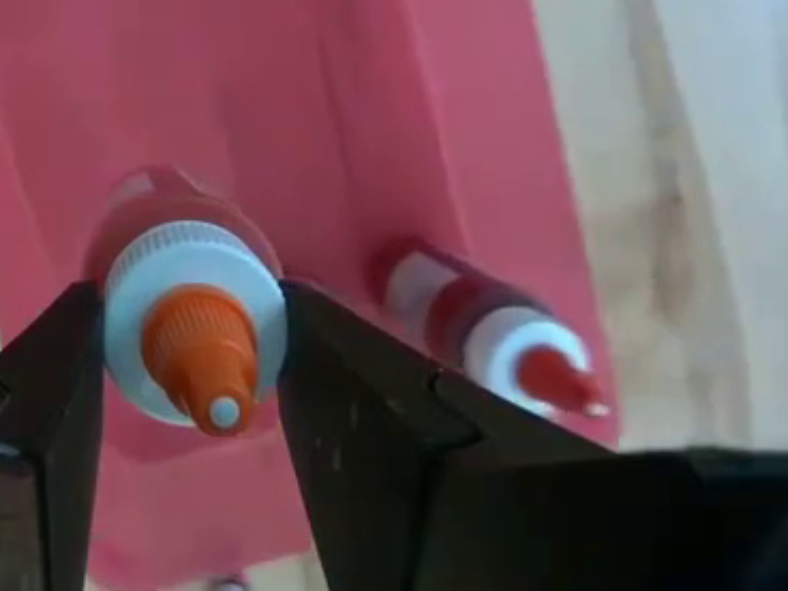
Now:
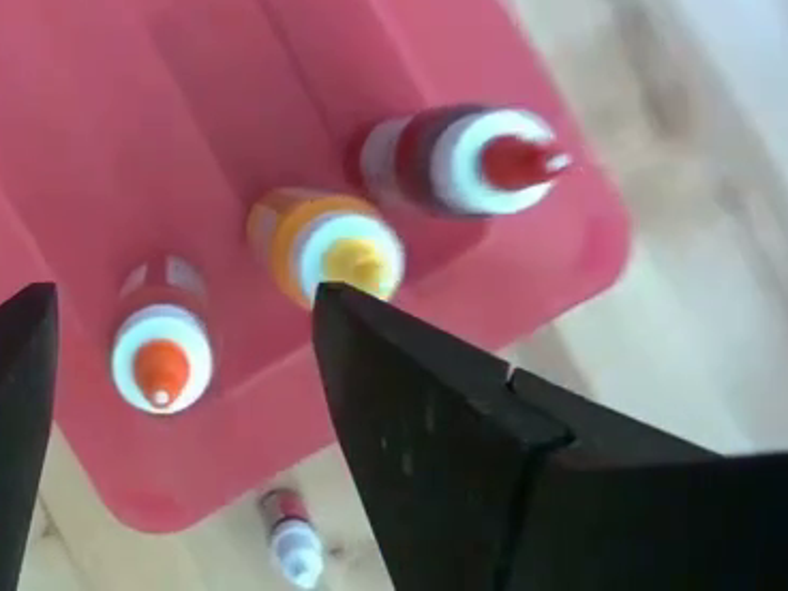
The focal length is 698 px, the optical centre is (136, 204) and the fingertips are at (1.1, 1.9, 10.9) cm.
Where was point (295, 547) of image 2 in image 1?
out of view
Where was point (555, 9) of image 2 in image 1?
[603, 177]
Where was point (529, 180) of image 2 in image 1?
[561, 401]
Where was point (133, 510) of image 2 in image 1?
[103, 566]
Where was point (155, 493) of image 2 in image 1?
[125, 551]
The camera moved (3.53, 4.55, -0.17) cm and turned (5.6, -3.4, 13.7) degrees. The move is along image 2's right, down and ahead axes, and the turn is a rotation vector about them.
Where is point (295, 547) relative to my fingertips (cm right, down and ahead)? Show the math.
Same point in image 1: out of view, so can't triangulate
Estimated depth ≈ 25.2 cm
Right of the camera = (x - centre x) * depth / focal length = (295 - 136) * 25.2 / 698 = 5.7 cm
Down from the camera = (y - centre y) * depth / focal length = (547 - 204) * 25.2 / 698 = 12.4 cm
Offset = (right, down, depth) - fingertips = (5.7, 12.4, 25.2) - (1.1, 1.9, 10.9) = (4.6, 10.5, 14.3) cm
Is that point where the fingertips would close? no
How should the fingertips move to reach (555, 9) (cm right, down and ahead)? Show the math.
Same point in image 1: (603, 177)
Lens distortion: small
Without the rotation = (603, 177) rotated by (-5.6, 3.4, -13.7) degrees = (649, 126)
Shift in y = 126 - 9 = 117 px
Pixels from centre = 126 - 204 = -78 px
Depth = (focal length * move down - pixels from centre * move ahead) / shift = (698 * 4.55 - (-78) * (-0.17)) / 117 = (3175.9 - 13.26) / 117 = 3162.64 / 117 = 27.0 cm
Right of the camera ≈ 16.4 cm
Down from the camera ≈ -7.7 cm
Offset = (right, down, depth) - fingertips = (16.4, -7.7, 27.0) - (1.1, 1.9, 10.9) = (15.3, -9.6, 16.1) cm
Is that point where the fingertips would close? no
